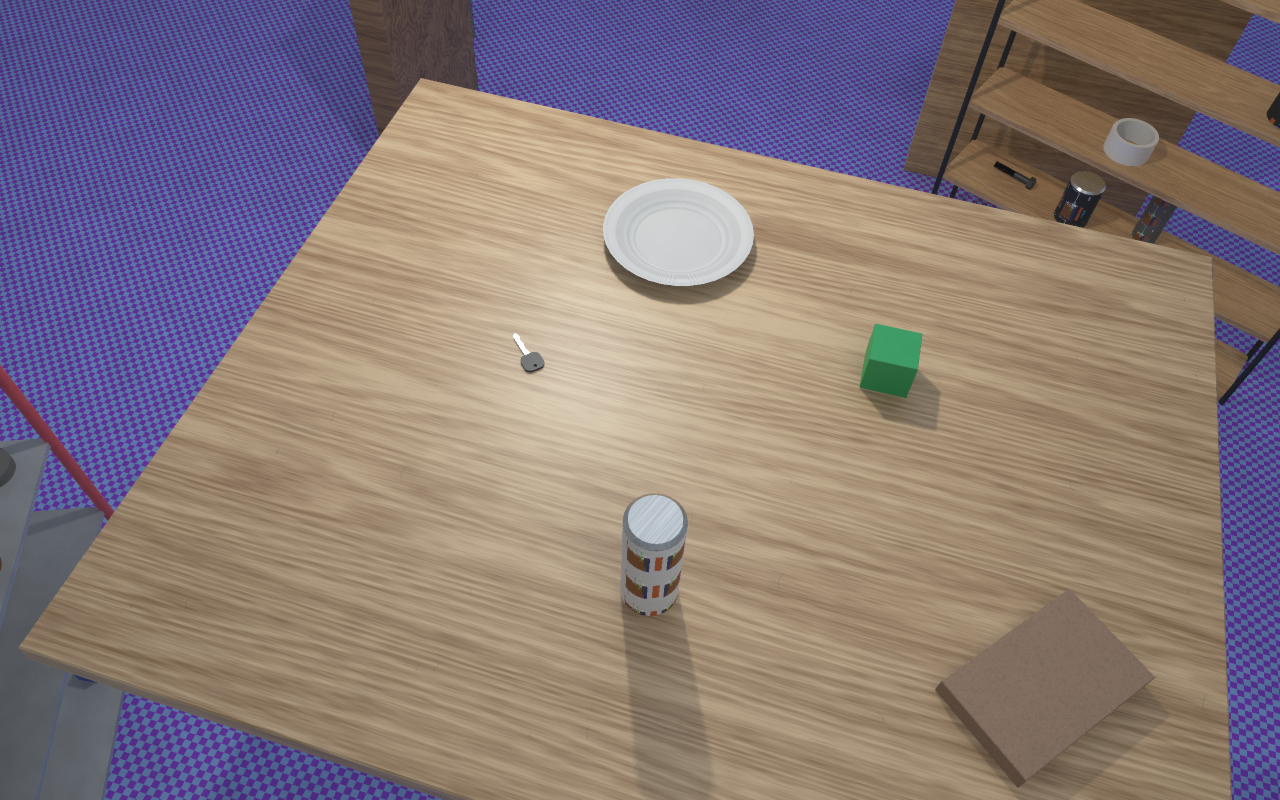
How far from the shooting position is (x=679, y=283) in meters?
1.13

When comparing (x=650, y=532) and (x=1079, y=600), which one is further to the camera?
(x=1079, y=600)

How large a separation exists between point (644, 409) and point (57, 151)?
2.26 metres

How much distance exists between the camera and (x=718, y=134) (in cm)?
273.5

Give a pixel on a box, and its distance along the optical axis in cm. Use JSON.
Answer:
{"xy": [1043, 686], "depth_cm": 86.8}

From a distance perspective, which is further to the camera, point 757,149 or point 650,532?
point 757,149

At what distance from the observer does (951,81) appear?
2.43 m

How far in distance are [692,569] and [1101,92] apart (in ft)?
6.32

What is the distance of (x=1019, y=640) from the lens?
0.89 m

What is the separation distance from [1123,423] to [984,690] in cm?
36.4

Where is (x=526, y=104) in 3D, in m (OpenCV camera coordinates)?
(-0.148, -0.387, 1.332)

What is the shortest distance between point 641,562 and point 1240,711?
1.55 metres

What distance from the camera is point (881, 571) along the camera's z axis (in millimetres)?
951

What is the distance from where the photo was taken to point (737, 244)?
117.7 cm

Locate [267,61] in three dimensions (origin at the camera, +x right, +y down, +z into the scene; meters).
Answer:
(-1.046, -0.950, 2.859)

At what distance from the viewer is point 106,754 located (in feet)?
5.67

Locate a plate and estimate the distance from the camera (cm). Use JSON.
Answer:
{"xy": [678, 232], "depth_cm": 119.8}

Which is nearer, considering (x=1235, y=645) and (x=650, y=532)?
(x=650, y=532)

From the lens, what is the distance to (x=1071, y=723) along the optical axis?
85.0cm
